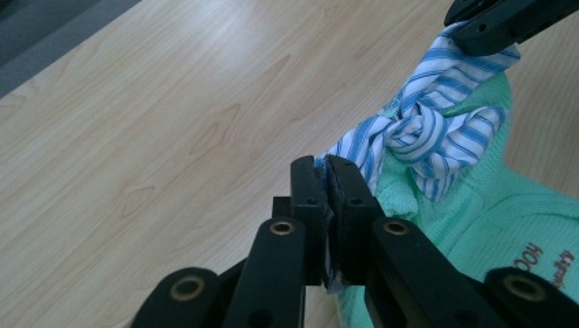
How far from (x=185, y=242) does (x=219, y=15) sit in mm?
235

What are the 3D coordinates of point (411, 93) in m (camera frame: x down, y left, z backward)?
(-0.025, -0.044, -0.106)

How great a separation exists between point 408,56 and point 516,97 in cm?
9.7

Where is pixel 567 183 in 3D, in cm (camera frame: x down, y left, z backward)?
(1.4, -20.6, -21.8)

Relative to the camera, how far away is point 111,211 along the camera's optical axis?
0.226 meters

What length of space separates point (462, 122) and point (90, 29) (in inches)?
53.99

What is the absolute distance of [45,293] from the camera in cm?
20.3

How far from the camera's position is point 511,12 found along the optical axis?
11.3cm

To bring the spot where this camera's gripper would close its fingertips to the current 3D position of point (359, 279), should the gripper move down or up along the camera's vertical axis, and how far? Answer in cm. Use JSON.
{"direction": "down", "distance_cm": 2.3}

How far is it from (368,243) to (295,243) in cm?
2.1

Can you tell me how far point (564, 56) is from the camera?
0.269 m

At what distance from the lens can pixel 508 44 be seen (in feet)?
0.375

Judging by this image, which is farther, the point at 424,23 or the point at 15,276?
the point at 424,23

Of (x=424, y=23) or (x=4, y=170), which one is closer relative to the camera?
(x=4, y=170)

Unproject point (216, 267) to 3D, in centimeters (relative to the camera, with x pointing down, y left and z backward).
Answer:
(7.1, 5.1, -20.5)

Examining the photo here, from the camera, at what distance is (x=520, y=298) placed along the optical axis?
5.2 cm

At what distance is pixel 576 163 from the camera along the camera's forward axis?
8.83 inches

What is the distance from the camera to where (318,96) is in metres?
0.263

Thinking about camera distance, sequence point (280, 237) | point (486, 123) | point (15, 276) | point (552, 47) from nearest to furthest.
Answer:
1. point (280, 237)
2. point (486, 123)
3. point (15, 276)
4. point (552, 47)

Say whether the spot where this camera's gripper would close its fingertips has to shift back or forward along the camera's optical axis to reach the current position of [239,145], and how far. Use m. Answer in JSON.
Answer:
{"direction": "forward", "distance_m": 0.131}

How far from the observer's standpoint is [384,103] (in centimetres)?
25.6

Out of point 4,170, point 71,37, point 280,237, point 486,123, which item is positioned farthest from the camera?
point 71,37

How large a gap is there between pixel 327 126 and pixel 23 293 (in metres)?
0.250

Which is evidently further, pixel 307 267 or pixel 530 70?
pixel 530 70

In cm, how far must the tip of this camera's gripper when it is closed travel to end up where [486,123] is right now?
7.2

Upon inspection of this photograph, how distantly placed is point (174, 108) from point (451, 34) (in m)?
0.222

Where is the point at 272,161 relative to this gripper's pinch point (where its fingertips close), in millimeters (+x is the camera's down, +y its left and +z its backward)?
(-9, 23, -124)
